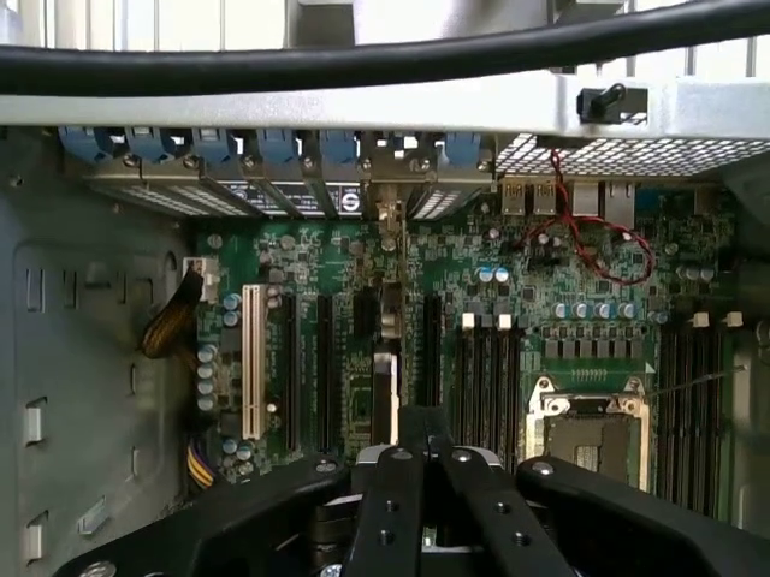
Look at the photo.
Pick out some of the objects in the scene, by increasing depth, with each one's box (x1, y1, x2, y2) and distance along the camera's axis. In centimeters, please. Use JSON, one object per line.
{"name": "bundled power cable", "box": [138, 267, 203, 359], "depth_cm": 20.6}
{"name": "bundled power cable", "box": [186, 441, 215, 489], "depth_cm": 24.1}
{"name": "metal expansion slot cover", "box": [242, 285, 267, 440], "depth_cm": 26.2}
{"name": "black memory slot", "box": [282, 295, 302, 451], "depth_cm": 27.1}
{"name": "black memory slot", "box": [316, 296, 339, 452], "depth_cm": 27.5}
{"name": "black memory slot", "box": [487, 329, 507, 454], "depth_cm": 27.6}
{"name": "black memory slot", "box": [419, 295, 443, 406], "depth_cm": 27.7}
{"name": "black memory slot", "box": [502, 328, 520, 472], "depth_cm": 27.7}
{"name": "black memory slot", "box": [470, 327, 487, 446], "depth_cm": 27.8}
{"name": "black memory slot", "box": [452, 328, 469, 445], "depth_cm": 27.8}
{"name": "green computer motherboard", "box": [197, 189, 736, 518], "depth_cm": 28.1}
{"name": "black memory slot", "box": [670, 328, 694, 508], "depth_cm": 28.3}
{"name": "black memory slot", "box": [657, 325, 679, 501], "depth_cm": 28.6}

